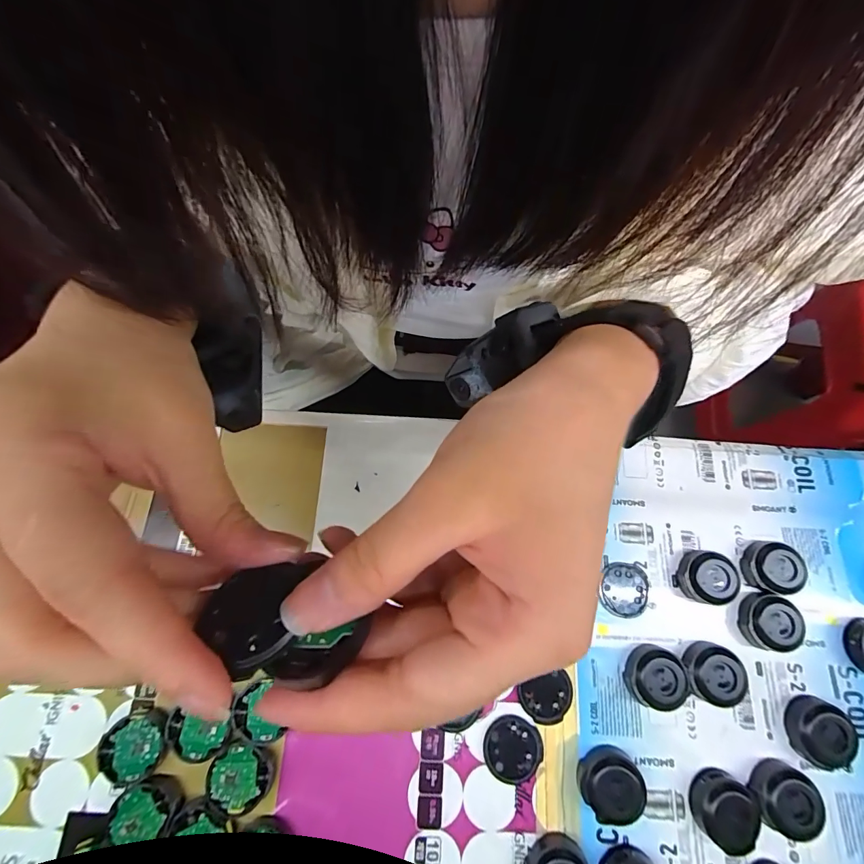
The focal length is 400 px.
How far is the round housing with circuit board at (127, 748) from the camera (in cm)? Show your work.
Edge pixels: (129, 714), (129, 785)
Real size ≈ 3.6 cm
Size in pixels = 785 − 714 = 71 px
Distance = focal length × real size ÷ size in pixels = 400 × 3.6 ÷ 71 = 20.3 cm
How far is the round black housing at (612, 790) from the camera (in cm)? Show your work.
Edge pixels: (612, 746), (612, 825)
Real size ≈ 4.0 cm
Size in pixels = 825 − 746 = 79 px
Distance = focal length × real size ÷ size in pixels = 400 × 4.0 ÷ 79 = 20.3 cm
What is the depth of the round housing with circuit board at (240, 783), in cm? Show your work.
Edge pixels: (237, 740), (237, 817)
Real size ≈ 3.9 cm
Size in pixels = 817 − 740 = 77 px
Distance = focal length × real size ÷ size in pixels = 400 × 3.9 ÷ 77 = 20.3 cm
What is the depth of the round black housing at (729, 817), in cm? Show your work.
Edge pixels: (691, 781), (755, 845)
Real size ≈ 4.6 cm
Size in pixels = √((755 − 691)² + (845 − 781)²) = 91 px
Distance = focal length × real size ÷ size in pixels = 400 × 4.6 ÷ 91 = 20.2 cm
